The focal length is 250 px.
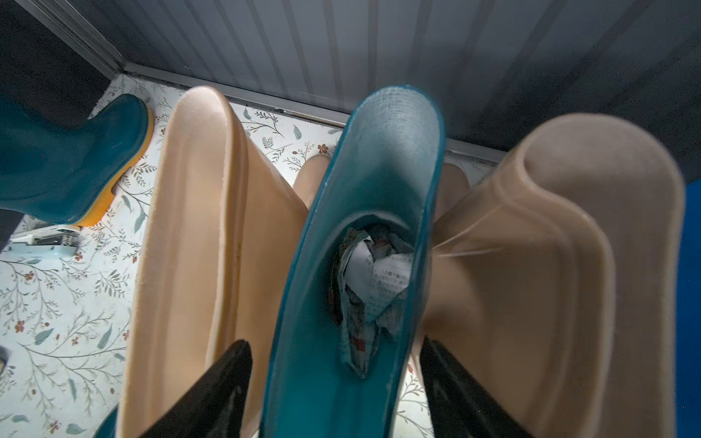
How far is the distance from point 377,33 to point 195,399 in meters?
0.36

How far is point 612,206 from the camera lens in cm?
9.6

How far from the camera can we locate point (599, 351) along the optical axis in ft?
0.28

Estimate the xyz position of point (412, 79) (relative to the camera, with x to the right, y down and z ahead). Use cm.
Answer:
(10.2, -17.6, 34.2)

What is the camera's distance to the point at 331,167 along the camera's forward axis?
0.332 ft

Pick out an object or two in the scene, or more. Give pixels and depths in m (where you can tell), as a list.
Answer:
- teal boot (394, 160)
- back wall (379, 45): 0.314 m

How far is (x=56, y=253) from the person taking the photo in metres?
0.39

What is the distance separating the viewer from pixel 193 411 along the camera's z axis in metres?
0.06

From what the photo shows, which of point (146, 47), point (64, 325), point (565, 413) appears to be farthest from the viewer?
point (146, 47)

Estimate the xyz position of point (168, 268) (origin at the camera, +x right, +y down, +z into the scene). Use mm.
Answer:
(-79, 23, 114)

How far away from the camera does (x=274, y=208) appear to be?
16.2 centimetres

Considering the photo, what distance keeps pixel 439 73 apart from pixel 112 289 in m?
0.57

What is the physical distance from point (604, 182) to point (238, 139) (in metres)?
0.16

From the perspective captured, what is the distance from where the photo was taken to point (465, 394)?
0.217ft

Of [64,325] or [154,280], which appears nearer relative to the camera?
[154,280]

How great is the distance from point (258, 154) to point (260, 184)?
0.02m

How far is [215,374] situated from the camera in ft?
0.24

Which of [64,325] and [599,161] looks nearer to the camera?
[599,161]
